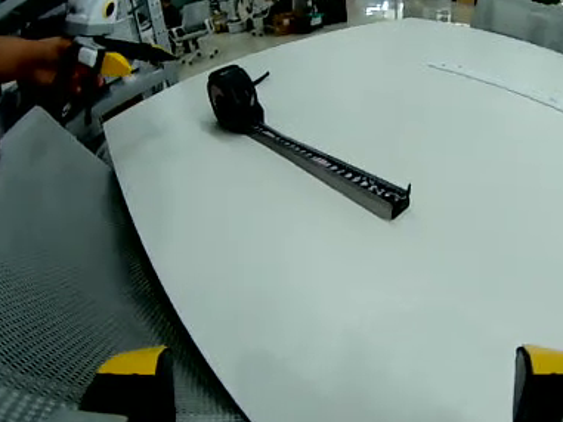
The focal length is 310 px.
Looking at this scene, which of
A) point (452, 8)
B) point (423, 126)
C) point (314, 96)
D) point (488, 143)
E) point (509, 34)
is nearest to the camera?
point (488, 143)

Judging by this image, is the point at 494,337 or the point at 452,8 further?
the point at 452,8

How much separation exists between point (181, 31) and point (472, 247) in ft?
15.611

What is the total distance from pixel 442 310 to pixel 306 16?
5.081 meters

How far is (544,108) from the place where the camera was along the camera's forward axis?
0.355 m

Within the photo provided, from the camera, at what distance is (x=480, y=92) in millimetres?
417

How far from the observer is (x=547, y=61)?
1.809 ft

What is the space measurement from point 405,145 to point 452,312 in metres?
0.213

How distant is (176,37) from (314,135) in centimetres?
442.5

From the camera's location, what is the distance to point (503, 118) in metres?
0.345

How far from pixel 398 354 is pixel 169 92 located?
2.322ft

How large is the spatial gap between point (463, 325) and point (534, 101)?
459mm

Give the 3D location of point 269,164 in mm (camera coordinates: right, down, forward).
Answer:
(-14, -52, 348)

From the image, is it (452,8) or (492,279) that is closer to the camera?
(492,279)

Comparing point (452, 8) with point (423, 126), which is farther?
point (452, 8)

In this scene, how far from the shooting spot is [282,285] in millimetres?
227

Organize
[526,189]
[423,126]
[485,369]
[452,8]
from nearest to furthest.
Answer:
[485,369], [526,189], [423,126], [452,8]

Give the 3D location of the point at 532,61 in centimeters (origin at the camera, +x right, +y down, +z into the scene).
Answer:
(63.3, -40.4, 54.8)

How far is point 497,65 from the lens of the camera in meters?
0.521

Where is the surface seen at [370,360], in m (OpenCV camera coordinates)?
(0.051, 0.093, 0.170)

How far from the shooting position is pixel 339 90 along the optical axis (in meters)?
0.480

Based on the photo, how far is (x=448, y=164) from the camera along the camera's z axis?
292 mm

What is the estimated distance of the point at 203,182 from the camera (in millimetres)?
349
